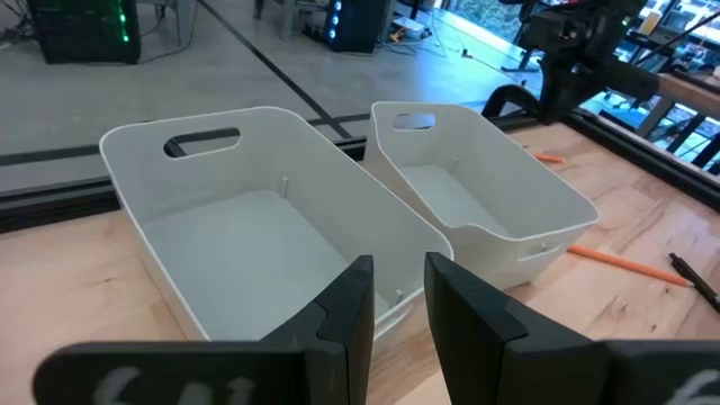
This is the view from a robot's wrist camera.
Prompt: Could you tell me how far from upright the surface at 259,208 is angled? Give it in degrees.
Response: 89

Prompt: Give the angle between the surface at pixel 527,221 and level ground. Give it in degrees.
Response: 87

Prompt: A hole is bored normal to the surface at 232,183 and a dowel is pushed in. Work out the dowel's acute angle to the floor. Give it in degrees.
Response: 4

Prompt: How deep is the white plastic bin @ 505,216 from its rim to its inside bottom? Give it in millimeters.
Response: 77

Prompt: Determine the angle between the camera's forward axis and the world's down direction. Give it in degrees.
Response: 52

